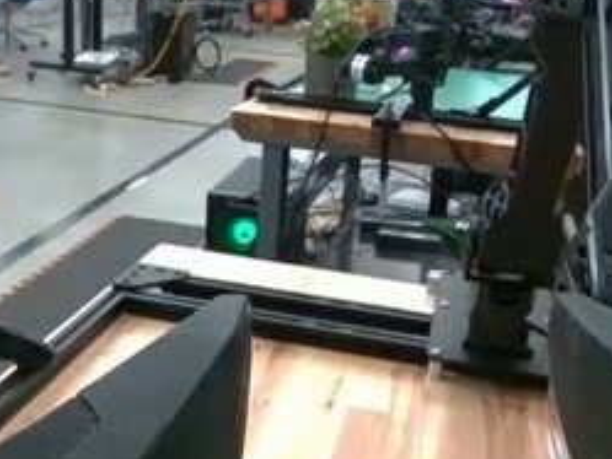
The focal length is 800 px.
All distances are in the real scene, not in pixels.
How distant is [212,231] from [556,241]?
171.2 cm

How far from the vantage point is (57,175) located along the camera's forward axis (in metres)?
3.790

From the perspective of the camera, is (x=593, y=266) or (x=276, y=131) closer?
(x=593, y=266)

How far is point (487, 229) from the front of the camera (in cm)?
67.6

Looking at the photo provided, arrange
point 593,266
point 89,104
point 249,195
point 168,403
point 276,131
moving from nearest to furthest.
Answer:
point 168,403 < point 593,266 < point 276,131 < point 249,195 < point 89,104

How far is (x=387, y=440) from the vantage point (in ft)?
2.054

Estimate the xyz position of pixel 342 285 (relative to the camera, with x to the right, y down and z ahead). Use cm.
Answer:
(4.1, 6.0, 86.3)

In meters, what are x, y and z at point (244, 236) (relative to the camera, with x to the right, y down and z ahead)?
(-0.169, 0.019, 2.243)

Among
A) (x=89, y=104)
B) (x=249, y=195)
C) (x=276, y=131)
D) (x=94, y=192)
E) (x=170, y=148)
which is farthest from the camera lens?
(x=89, y=104)

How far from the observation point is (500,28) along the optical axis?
1881 mm

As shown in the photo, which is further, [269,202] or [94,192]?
[94,192]

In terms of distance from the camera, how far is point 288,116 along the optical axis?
175.4 centimetres

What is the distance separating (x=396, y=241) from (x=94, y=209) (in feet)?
4.660

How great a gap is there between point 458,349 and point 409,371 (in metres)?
0.049

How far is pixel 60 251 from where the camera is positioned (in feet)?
9.824

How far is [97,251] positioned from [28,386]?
7.988 feet

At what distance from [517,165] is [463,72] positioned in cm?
134.2

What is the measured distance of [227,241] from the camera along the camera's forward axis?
2288mm

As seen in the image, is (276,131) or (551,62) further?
(276,131)

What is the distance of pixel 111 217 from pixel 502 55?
6.490ft

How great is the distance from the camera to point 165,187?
373.0cm

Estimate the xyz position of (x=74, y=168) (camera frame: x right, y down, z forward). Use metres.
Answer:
(-1.125, -0.304, 3.928)

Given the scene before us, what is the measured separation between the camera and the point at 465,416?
664 mm
